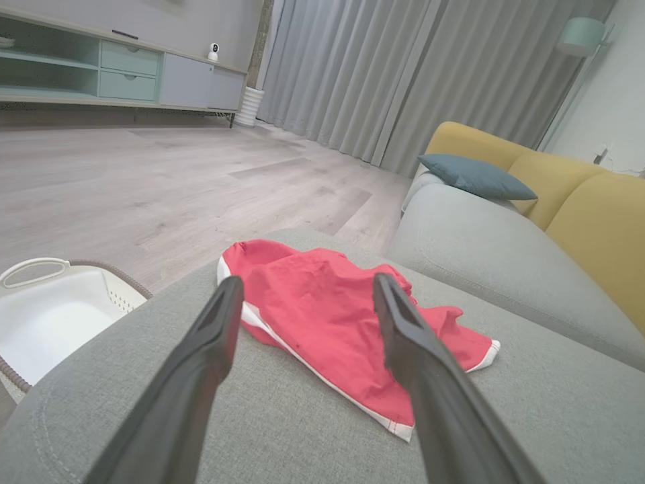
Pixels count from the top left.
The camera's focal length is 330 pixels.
Which is closer to the camera if you compare the yellow backrest seen at (x=641, y=255) and the spot at pixel (x=484, y=318)? -> spot at pixel (x=484, y=318)
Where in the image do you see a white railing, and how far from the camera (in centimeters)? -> Can't see any white railing
Where in the image can you see the TV cabinet? -> (x=78, y=67)
